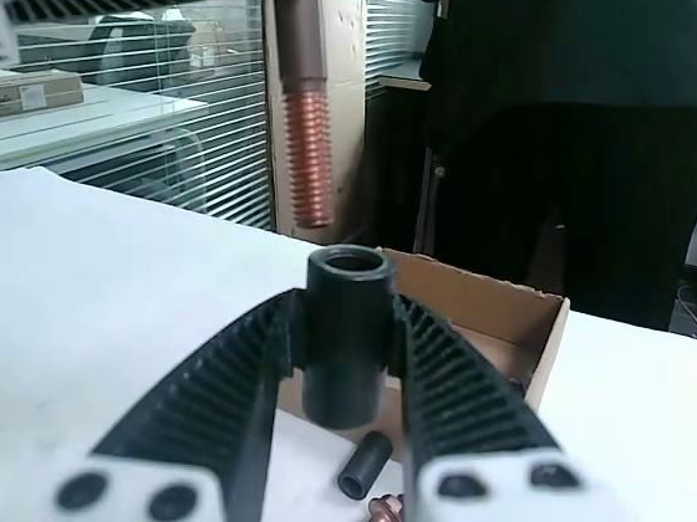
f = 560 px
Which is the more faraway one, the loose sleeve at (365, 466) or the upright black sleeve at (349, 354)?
the loose sleeve
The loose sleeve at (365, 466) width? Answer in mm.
17 mm
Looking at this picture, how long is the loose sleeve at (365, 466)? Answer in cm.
3.8 cm
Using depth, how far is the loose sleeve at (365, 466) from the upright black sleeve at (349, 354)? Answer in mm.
197 mm
